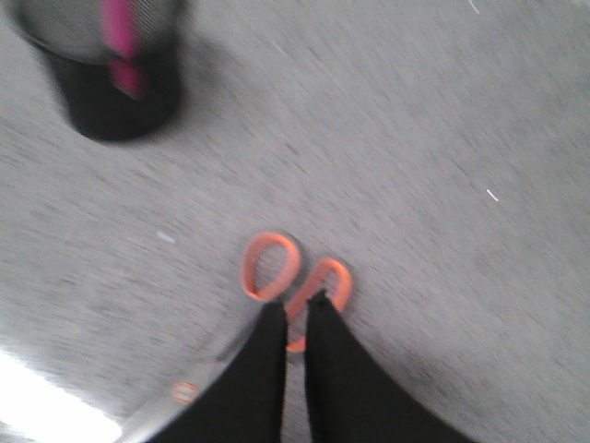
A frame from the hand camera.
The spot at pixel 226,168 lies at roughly 31.0 centimeters from the camera.
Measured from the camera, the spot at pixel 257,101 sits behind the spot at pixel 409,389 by 4.9 centimeters.
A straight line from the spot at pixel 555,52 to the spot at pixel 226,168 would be 32.9 centimeters long.
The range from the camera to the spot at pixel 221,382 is 7.7 centimeters.
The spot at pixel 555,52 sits 42.1 centimeters from the camera.
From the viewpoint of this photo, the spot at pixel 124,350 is 25.7 centimeters away.
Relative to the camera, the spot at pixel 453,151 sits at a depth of 35.6 centimeters.
